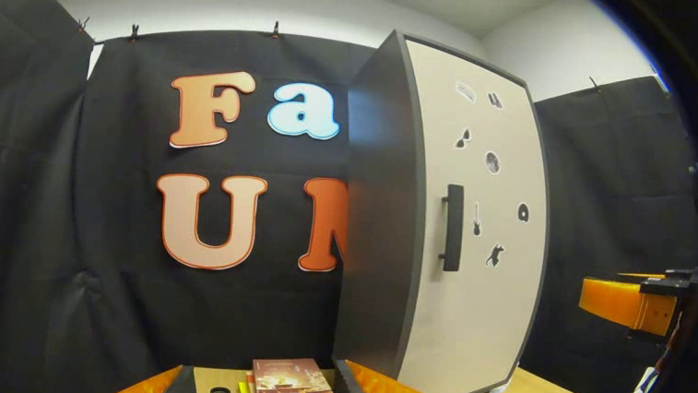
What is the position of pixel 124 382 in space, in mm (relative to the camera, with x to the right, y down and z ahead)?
(-693, 685, 577)

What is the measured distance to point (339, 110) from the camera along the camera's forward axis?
3.368 ft

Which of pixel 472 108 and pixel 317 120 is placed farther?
pixel 317 120

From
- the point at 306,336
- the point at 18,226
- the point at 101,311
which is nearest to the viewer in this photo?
the point at 18,226

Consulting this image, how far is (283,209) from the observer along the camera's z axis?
895 mm

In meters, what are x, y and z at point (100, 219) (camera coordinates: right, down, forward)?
(-0.726, 0.052, 0.661)

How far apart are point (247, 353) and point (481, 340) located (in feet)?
2.381

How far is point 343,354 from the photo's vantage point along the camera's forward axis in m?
0.658

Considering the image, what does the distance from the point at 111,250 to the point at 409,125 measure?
2.914 ft

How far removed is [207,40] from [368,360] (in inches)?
50.23

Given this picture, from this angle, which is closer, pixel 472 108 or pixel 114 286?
pixel 472 108

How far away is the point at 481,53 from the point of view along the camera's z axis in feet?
4.740

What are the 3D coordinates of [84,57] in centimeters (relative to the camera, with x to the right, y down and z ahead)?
(-85.8, -63.7, 63.2)

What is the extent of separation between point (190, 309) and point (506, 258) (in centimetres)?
89.1

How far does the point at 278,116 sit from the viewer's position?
951mm

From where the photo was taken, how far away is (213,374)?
2.289ft

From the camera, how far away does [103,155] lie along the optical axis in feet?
2.268

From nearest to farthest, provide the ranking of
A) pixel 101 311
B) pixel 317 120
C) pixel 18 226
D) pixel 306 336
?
pixel 18 226
pixel 101 311
pixel 306 336
pixel 317 120

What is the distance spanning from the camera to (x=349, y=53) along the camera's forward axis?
1.086 meters

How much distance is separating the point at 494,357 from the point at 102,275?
43.28 inches

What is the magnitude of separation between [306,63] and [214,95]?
376 millimetres

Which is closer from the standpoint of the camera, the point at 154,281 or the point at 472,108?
the point at 472,108

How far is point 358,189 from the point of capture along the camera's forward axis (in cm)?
74.3
